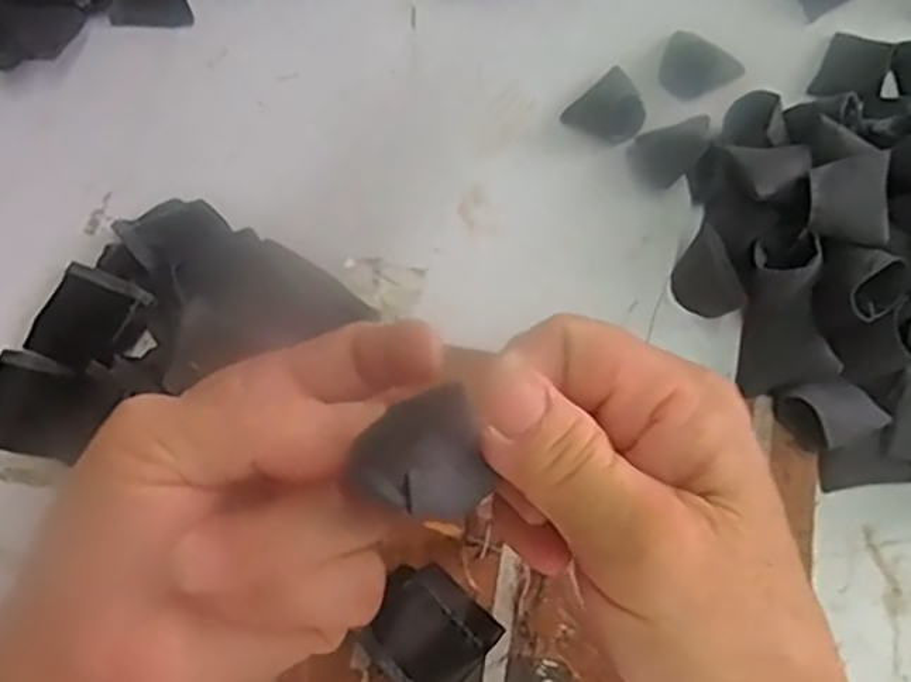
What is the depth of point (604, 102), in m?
0.451
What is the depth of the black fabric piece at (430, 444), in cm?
17.9
